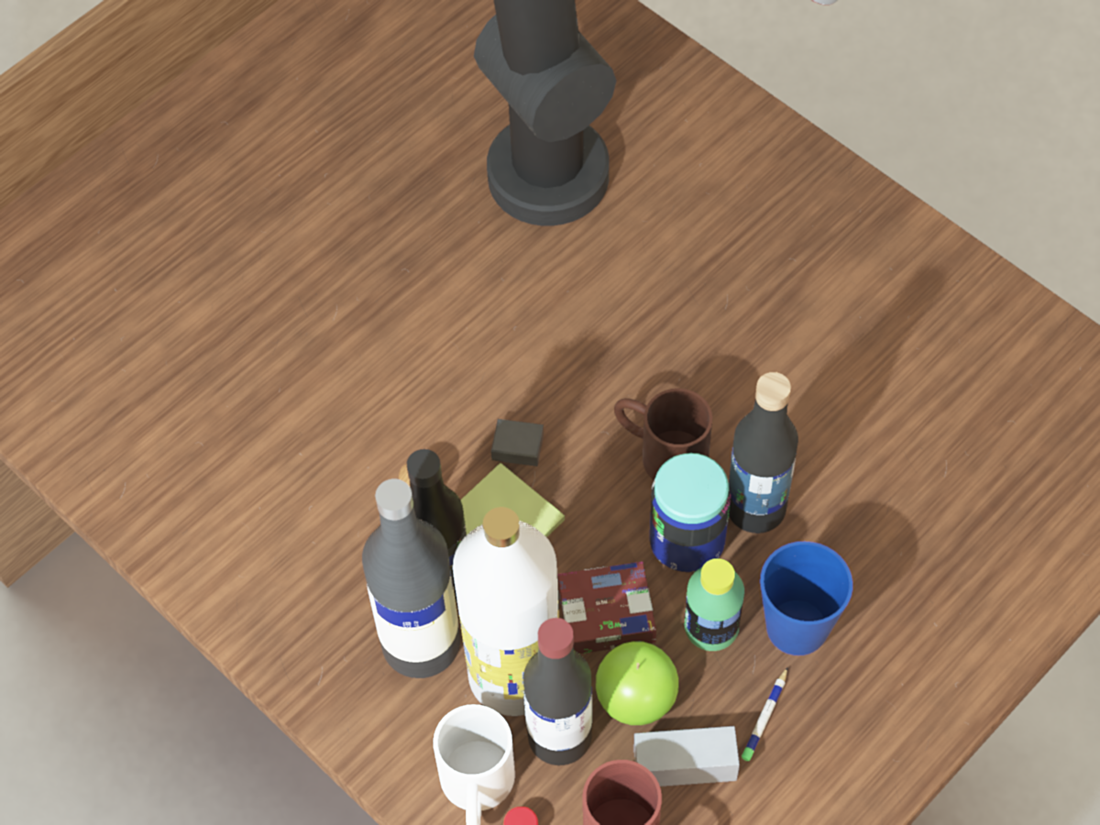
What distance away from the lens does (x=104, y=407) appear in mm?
2083

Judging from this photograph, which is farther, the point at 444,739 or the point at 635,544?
the point at 635,544

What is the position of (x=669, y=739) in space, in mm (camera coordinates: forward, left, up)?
(1843, -109, -298)

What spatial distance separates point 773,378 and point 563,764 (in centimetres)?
40.9

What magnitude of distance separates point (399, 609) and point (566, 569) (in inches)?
9.52

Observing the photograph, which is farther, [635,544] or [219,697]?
[219,697]

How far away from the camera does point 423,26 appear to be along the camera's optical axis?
2.332 meters

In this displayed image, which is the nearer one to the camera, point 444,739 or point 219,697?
point 444,739

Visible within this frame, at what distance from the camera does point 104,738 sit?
8.524 feet

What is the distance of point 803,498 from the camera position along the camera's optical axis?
2.013m

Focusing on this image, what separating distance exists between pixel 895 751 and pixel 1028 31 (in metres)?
1.627

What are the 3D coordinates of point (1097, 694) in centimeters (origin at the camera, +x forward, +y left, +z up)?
(260.0, -70.4, -36.2)

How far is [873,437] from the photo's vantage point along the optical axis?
204.6cm

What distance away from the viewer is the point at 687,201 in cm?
219.9

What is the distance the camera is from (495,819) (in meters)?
1.852

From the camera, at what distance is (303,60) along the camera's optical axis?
7.580ft

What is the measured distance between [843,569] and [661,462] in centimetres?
22.2

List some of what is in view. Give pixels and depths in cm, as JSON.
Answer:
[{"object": "bottle", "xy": [714, 606], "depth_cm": 185.8}]
